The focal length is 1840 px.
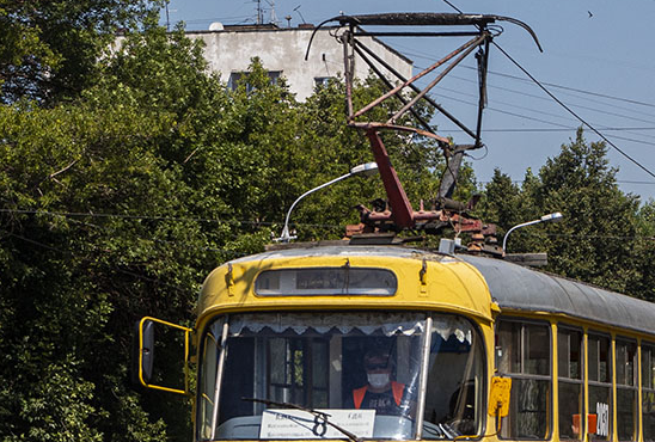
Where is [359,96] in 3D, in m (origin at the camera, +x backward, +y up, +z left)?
(-54.94, 3.71, -0.94)

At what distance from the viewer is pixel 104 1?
141 ft

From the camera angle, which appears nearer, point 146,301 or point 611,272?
point 146,301

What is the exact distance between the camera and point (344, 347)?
499 inches

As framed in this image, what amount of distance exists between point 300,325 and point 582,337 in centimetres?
309

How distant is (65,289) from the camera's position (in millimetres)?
39642

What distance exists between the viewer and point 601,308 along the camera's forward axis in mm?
15483

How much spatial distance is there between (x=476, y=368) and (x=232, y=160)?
33802 millimetres

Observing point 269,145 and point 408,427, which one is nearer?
point 408,427

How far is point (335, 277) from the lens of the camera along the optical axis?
42.2 feet

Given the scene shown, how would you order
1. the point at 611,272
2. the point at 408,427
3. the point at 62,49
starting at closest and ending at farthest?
the point at 408,427, the point at 62,49, the point at 611,272

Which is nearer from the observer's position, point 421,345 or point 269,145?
point 421,345

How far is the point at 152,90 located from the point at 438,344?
32577 mm

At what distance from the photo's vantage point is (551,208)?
72056 mm

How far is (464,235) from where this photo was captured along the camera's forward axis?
17175mm

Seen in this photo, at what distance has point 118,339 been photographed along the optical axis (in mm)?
43071

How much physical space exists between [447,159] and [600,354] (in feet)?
14.0

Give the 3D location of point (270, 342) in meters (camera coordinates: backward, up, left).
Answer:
(-12.83, -0.84, 0.39)

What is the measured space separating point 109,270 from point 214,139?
5.87m

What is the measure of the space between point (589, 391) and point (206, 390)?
362 centimetres

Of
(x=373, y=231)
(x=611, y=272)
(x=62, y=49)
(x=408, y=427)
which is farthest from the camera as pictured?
(x=611, y=272)

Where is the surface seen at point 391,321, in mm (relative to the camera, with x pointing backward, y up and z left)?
(-12701, -697, -441)

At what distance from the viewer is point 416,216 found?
18841 millimetres
